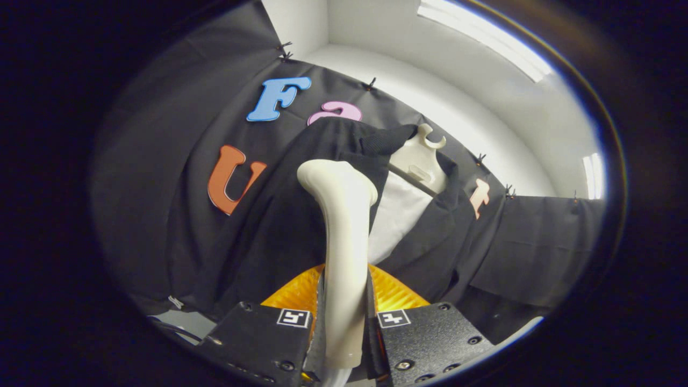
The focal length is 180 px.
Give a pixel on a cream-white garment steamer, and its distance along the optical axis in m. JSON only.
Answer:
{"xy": [344, 236], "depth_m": 0.122}

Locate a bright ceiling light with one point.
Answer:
(483,35)

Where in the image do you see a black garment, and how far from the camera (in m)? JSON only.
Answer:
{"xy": [269, 236], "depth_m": 0.210}

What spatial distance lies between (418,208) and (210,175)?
0.821 meters

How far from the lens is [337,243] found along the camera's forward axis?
0.121 metres

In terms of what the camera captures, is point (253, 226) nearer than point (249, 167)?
Yes

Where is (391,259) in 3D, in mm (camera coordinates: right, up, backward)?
(58, -93, -224)

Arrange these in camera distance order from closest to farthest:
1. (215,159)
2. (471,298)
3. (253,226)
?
(253,226) → (215,159) → (471,298)

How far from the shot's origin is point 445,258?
273 millimetres

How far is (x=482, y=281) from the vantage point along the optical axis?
2.282 ft

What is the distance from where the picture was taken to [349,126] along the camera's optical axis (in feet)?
0.903

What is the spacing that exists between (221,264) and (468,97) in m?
2.036

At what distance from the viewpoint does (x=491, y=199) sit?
33.44 inches

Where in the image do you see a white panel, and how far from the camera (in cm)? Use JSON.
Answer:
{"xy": [398, 221], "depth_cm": 26.0}

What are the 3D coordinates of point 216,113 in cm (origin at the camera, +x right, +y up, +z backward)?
(-67.5, 51.0, -59.6)

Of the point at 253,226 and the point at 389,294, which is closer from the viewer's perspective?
the point at 389,294

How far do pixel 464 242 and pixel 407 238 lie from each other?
165 mm

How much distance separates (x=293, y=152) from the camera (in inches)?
9.67

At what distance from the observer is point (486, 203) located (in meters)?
0.823

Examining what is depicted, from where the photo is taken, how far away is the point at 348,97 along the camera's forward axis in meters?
0.747

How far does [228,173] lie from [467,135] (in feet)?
4.556

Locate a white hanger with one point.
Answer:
(425, 156)
